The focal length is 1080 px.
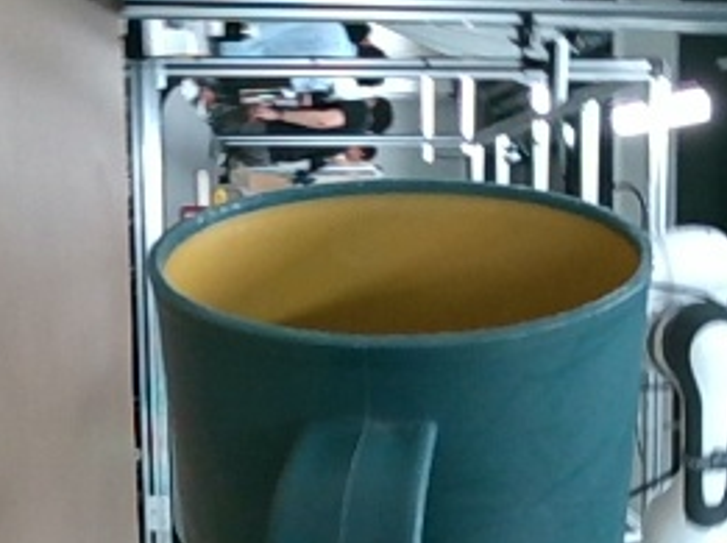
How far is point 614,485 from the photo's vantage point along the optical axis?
15.6 centimetres

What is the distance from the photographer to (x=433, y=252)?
201 mm

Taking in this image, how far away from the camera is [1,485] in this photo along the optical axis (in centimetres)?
99.9

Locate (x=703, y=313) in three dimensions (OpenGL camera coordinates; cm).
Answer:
(37.9, -4.7, -117.9)

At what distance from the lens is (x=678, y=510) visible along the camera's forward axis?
1.276m

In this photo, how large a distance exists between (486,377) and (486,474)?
0.046 feet

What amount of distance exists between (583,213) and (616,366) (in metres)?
0.041

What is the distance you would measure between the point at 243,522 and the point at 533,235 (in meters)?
0.076

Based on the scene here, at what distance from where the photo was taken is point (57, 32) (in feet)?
4.300

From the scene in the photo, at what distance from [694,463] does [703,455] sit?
0.015 meters

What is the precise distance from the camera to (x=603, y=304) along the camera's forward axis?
0.474 feet

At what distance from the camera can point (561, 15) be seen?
6.259ft

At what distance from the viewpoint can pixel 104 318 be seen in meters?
1.607

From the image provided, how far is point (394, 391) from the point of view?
5.39 inches

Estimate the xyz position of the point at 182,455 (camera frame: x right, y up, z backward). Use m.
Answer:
(-0.026, -0.027, -0.158)

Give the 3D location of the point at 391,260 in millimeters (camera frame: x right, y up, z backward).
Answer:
(5, 2, -202)
